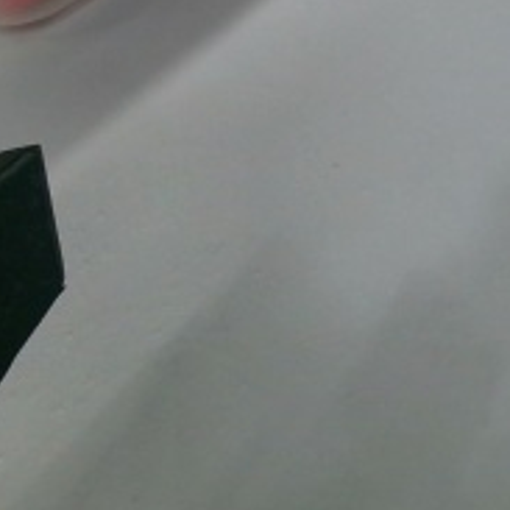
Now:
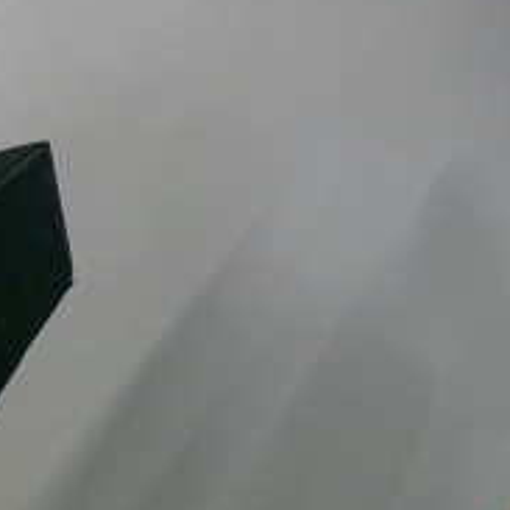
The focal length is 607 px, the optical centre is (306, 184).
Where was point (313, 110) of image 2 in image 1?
out of view
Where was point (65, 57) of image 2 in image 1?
out of view
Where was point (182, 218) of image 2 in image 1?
out of view
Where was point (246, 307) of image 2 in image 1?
out of view
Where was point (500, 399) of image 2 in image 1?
out of view
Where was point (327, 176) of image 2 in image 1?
out of view
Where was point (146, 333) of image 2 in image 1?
out of view
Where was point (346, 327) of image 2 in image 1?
out of view
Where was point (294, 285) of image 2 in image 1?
out of view
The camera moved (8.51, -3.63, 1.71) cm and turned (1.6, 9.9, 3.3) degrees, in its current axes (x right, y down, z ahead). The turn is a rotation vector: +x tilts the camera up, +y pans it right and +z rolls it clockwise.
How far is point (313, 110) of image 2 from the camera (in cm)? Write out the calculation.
In image 1: out of view, so can't triangulate
Estimated depth ≈ 16.3 cm
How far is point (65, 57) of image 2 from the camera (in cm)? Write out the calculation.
In image 1: out of view, so can't triangulate
Estimated depth ≈ 16.9 cm
